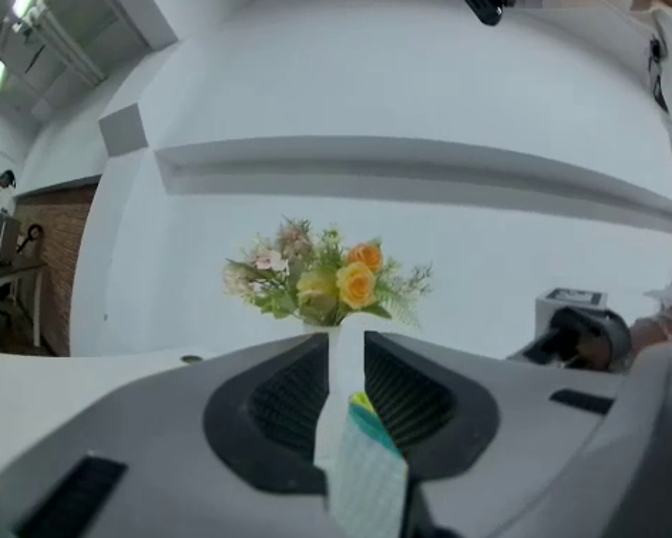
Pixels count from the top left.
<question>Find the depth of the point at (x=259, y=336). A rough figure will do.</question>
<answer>approx. 711mm</answer>
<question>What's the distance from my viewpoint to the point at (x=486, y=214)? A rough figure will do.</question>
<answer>approx. 629mm</answer>
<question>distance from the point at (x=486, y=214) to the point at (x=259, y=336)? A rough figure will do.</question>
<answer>approx. 880mm</answer>
